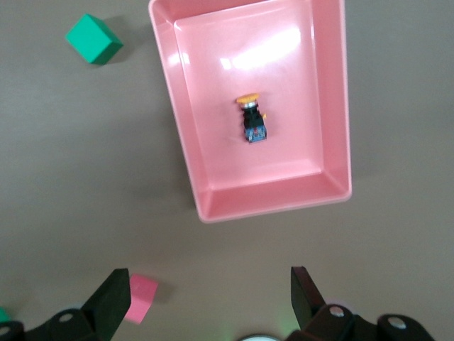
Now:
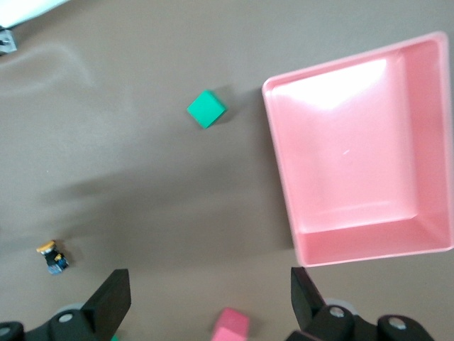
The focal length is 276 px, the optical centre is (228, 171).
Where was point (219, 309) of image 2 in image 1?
hidden
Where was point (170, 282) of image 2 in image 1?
[68, 248]
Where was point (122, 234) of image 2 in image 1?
[3, 195]
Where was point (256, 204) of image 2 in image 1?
[160, 158]
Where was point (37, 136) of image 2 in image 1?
out of view
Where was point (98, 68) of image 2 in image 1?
out of view
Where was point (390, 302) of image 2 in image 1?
[297, 259]
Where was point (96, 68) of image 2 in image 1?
out of view
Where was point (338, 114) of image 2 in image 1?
[245, 59]
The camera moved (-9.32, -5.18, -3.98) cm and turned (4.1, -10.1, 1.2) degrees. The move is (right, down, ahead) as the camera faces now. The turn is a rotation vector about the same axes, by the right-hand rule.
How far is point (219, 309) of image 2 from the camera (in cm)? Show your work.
Match in image 1: hidden, so can't triangulate
Depth ~ 65.6 cm
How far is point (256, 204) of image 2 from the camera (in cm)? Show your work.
Match in image 1: (160, 158)
Lens distortion: small
Corrected for the turn = (160, 158) rotated by (-4.1, 10.1, -1.2) degrees = (210, 179)
Shift in x = 210 - 256 = -46 px
Pixels from centre = 210 - 228 = -18 px
Depth = (focal length * move right - pixels from centre * move ahead) / shift = (276 * (-9.32) - (-18) * (-3.98)) / (-46) = (-2572.32 - 71.64) / (-46) = -2643.96 / (-46) = 57.5 cm
